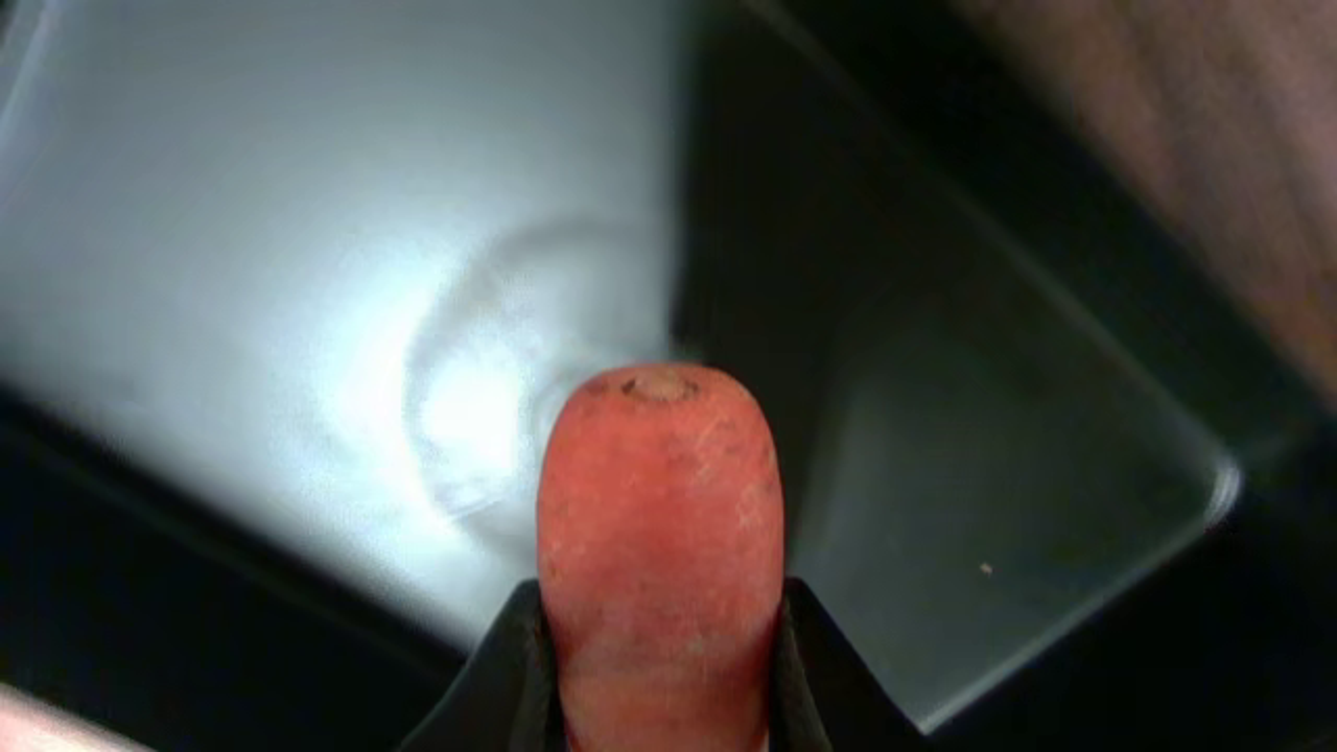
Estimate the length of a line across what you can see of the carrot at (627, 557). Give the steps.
True span ≈ 2.8 cm
Edges: (540, 557), (782, 557)
Span in pixels = 782 − 540 = 242 px
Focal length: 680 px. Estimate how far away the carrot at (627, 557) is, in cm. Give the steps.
Distance from the camera = focal length × true span ÷ span in pixels = 680 × 2.8 ÷ 242 = 7.9 cm
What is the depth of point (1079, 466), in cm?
15.0
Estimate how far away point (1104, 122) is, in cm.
12.3
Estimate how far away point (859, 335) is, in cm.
13.9
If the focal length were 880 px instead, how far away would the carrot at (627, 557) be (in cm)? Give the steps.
Distance from the camera = focal length × true span ÷ span in pixels = 880 × 2.8 ÷ 242 = 10.2 cm
